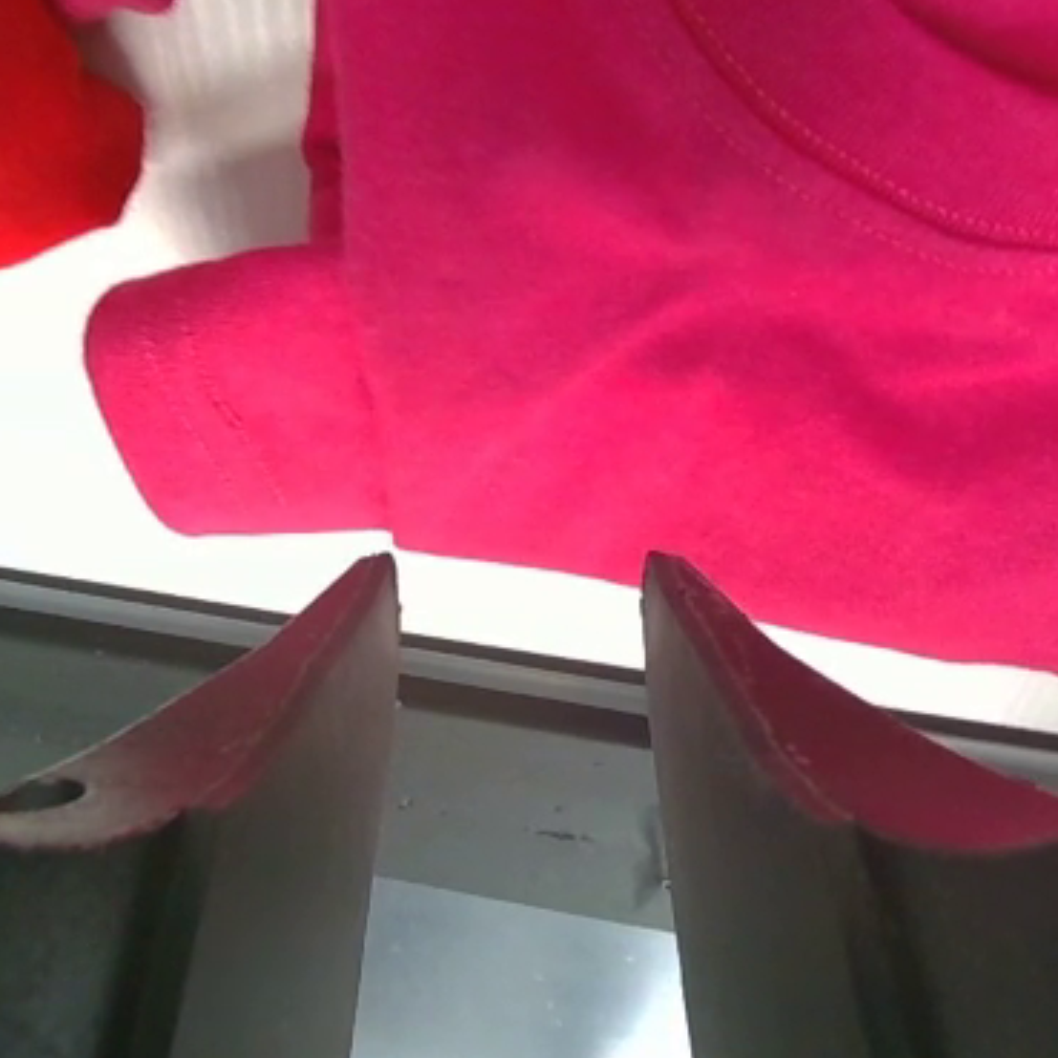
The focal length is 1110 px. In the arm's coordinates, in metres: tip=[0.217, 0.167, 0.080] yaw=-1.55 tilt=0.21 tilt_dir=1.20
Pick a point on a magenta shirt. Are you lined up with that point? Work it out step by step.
Magenta shirt: pixel (898, 288)
Spot straight below the gripper: (571, 362)
Error right in the image ≈ 0.046 m
Error up in the image ≈ 0.019 m
Image right, in the arm's axes = (cos(yaw), sin(yaw)) = (cos(-1.55), sin(-1.55)) = (0.021, -1.000)
Image up, in the arm's axes = (-sin(yaw), cos(yaw)) = (1.000, 0.021)
Move = error right × image right + error up × image up = 0.046 × (0.021, -1.000) + 0.019 × (1.000, 0.021) = (0.020, -0.046) m
Target = tip + move = (0.217, 0.167) + (0.020, -0.046) = (0.237, 0.121) m
Length of the move = √(0.020² + (-0.046)²) = 0.050 m
Lined up (within 0.02 m)? 0.050 ≥ 0.02, so no
